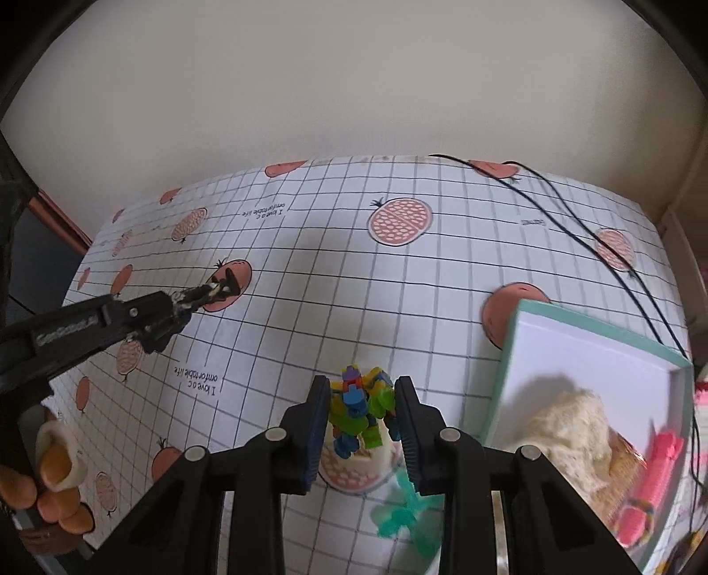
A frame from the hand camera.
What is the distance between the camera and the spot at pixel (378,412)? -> 11.5cm
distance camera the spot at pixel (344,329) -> 22.5cm
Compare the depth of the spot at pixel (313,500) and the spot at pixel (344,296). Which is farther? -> The spot at pixel (344,296)
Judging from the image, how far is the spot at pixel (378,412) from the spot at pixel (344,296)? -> 13.9cm
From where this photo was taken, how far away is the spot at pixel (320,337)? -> 22.6cm
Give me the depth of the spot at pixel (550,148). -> 25.5cm
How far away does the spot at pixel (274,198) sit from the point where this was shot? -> 32.2cm
